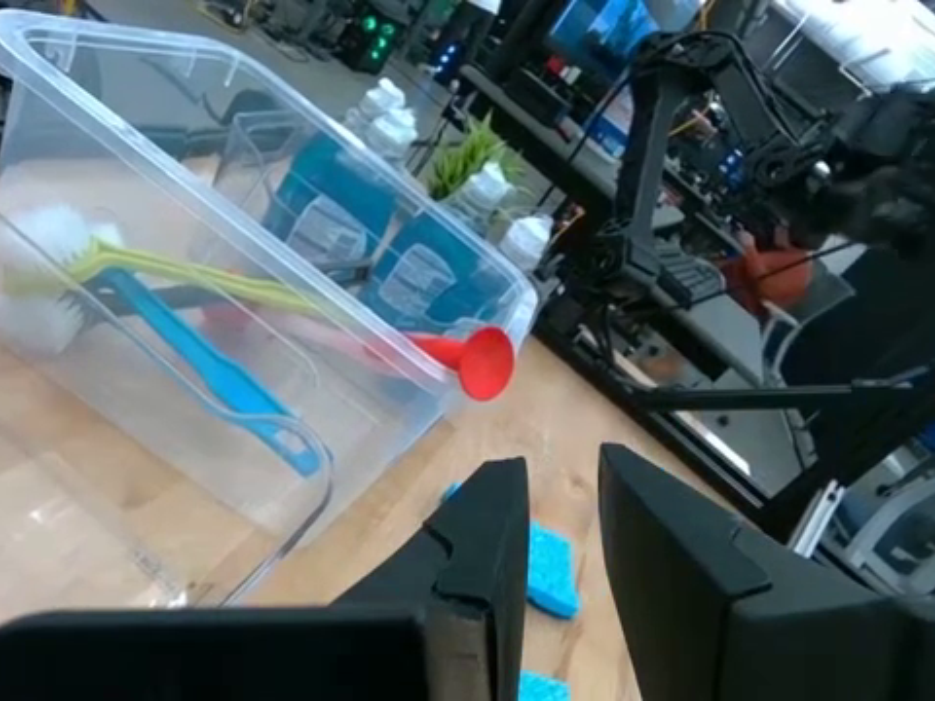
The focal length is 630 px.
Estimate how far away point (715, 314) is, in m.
1.26
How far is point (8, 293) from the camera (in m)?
0.30
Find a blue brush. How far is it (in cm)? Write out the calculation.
Position in the image: (230, 382)
Endpoints: (104, 271), (319, 469)
Size in pixels = sqrt((319 - 104)**2 + (469 - 271)**2) = 292 px
Physical size ~ 13.0 cm
Distance from the camera = focal length * physical size / size in pixels = 630 * 13.0 / 292 = 28.0 cm
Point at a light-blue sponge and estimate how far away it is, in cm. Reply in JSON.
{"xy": [552, 581], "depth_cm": 42.2}
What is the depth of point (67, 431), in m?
0.30
